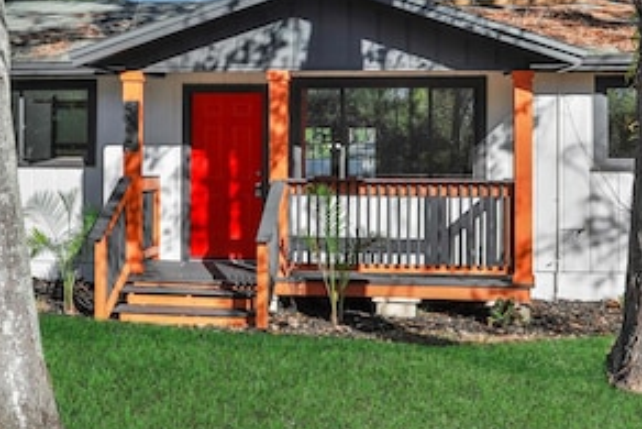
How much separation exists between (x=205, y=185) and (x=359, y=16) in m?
3.01

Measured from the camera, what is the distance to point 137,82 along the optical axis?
8.82m

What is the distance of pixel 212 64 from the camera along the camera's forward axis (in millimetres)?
8625

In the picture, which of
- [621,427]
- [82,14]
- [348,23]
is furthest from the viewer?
[82,14]

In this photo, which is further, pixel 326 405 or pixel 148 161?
pixel 148 161

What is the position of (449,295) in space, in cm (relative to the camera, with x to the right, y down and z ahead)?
(133, 84, 860)

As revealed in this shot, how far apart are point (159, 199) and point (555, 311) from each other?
481cm

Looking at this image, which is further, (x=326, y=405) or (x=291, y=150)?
(x=291, y=150)

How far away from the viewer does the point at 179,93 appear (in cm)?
998

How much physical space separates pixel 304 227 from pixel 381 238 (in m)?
0.92

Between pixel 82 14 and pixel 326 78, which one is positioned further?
pixel 82 14

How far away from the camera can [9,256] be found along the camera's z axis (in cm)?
402

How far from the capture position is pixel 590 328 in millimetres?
8408

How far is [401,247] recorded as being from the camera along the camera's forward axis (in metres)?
9.10

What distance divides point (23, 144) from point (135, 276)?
2.68 metres

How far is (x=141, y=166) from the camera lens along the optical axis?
9.32 metres

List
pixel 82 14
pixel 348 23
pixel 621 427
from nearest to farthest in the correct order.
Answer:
pixel 621 427
pixel 348 23
pixel 82 14

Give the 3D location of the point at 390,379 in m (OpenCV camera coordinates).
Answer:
(0.49, 1.19, 6.02)

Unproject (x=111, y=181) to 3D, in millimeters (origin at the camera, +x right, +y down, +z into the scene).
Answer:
(-2649, -418, 9915)

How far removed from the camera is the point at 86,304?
887 cm

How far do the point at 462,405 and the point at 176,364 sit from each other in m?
2.20

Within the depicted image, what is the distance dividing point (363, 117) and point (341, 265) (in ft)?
7.39

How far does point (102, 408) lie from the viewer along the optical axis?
5021mm
